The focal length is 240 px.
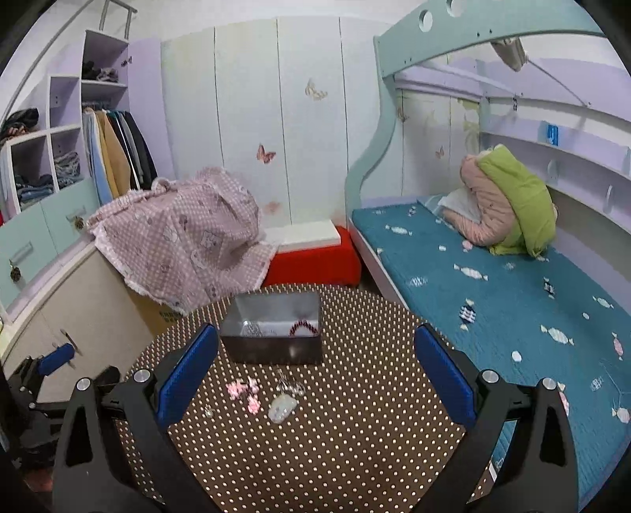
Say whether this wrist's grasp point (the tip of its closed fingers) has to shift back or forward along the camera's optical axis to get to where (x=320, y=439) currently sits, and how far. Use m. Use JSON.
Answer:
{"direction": "forward", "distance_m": 0.100}

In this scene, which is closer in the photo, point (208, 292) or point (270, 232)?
point (208, 292)

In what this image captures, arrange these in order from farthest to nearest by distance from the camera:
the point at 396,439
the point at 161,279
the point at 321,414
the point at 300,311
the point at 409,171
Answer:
the point at 409,171 > the point at 161,279 > the point at 300,311 > the point at 321,414 > the point at 396,439

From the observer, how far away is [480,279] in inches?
34.51

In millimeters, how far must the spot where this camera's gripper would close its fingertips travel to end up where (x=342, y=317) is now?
296

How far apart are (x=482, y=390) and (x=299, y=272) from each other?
1367 millimetres

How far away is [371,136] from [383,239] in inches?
27.76

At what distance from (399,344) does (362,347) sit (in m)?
0.059

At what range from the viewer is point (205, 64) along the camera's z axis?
1037 millimetres

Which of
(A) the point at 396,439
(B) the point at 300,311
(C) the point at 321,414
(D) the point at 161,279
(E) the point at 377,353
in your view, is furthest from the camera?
(D) the point at 161,279

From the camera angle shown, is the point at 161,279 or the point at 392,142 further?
the point at 392,142

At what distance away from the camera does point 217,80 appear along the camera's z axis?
1.110 meters

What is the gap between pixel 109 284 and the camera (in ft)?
2.588

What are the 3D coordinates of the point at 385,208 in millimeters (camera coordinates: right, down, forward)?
(484, -337, 1616)

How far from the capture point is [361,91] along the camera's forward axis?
1261 millimetres

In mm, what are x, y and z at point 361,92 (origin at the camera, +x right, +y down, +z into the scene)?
(293, -1036, 1263)

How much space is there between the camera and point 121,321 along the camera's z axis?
0.841 metres

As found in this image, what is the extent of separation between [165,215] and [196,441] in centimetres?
76.5

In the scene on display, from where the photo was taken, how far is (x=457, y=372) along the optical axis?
0.068 meters

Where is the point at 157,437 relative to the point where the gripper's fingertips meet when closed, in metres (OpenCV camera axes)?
(-0.042, 0.010, -0.090)

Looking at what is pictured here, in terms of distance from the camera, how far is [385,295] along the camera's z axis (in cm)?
106.4

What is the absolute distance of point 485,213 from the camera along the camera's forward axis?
3.356ft

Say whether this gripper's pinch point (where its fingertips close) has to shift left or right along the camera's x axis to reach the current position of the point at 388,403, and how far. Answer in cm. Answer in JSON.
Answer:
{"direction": "right", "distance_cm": 9.3}

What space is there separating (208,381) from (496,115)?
219.0cm

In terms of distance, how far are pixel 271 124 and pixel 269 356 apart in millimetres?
1387

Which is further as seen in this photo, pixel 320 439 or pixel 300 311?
pixel 300 311

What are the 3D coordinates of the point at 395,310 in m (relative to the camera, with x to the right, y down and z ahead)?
(0.145, 0.097, 0.416)
